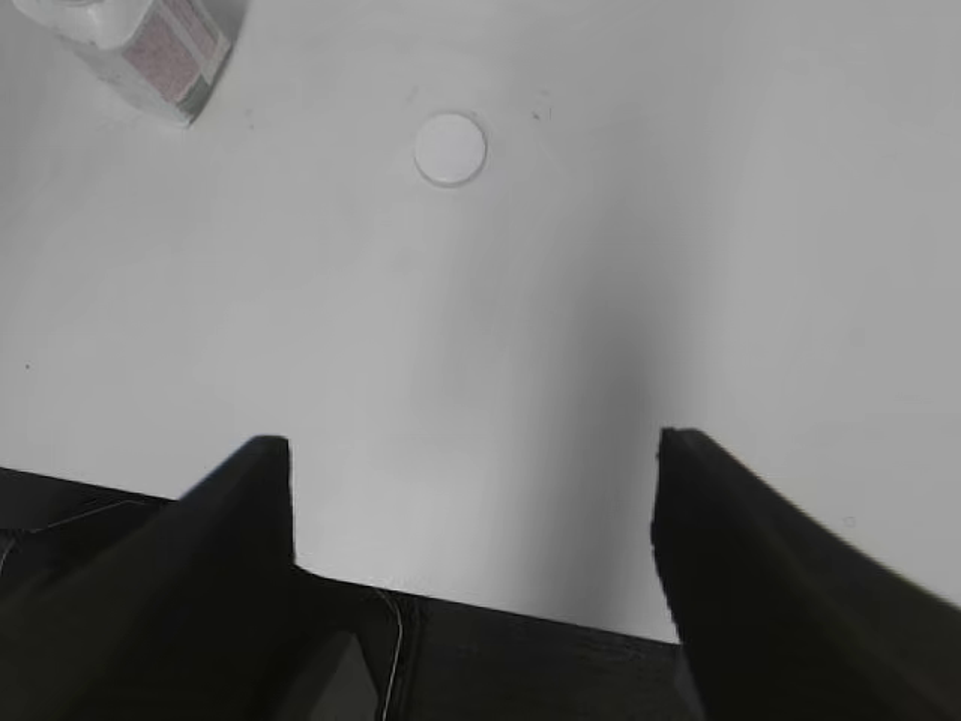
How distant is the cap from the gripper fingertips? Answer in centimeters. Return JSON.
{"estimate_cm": 30.9}
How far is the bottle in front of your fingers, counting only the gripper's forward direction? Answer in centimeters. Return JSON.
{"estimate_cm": 26.1}
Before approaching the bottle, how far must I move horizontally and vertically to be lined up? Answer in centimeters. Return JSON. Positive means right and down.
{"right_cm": -14.2, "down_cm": -5.0}
